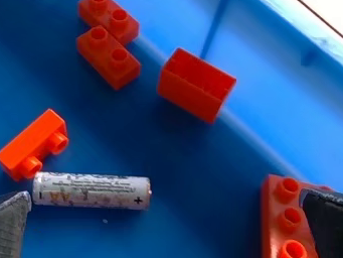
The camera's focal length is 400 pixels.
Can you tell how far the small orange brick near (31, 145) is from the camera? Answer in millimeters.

159 millimeters

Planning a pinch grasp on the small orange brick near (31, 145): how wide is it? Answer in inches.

0.6 inches

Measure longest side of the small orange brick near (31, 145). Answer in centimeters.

3.1 centimeters

